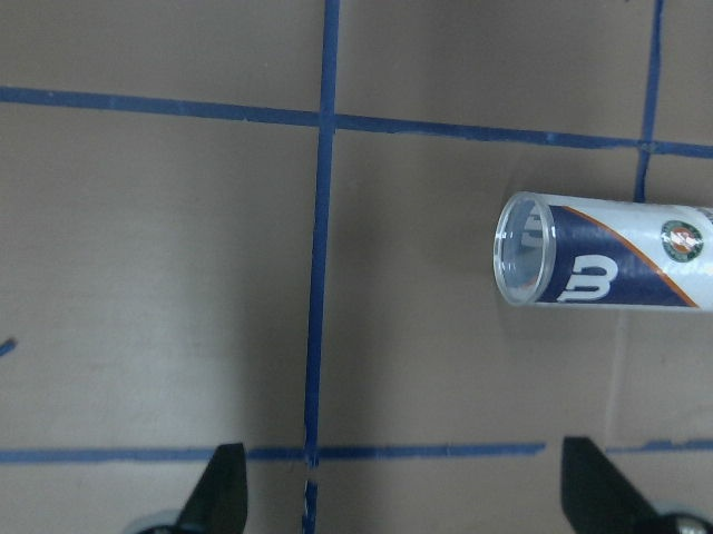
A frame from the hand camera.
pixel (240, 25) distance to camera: 34.1 centimeters
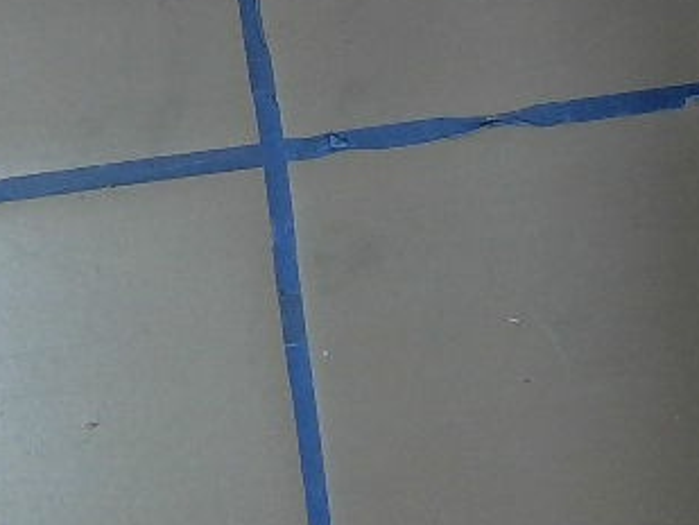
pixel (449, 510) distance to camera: 48.6 centimeters
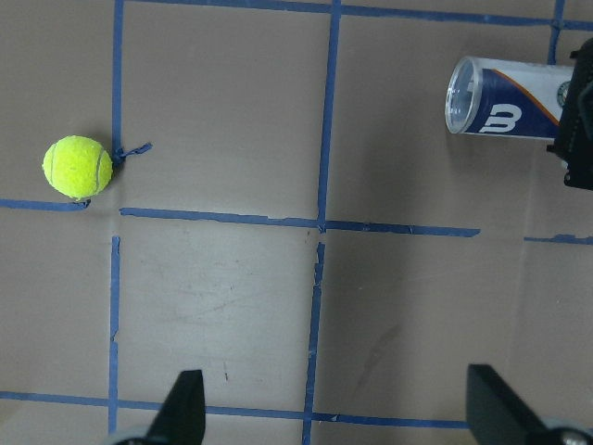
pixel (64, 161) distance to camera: 43.7 centimeters
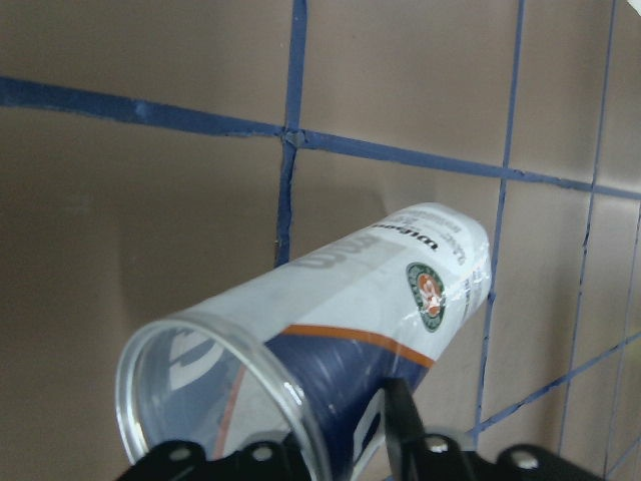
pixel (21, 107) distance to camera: 16.3 centimeters
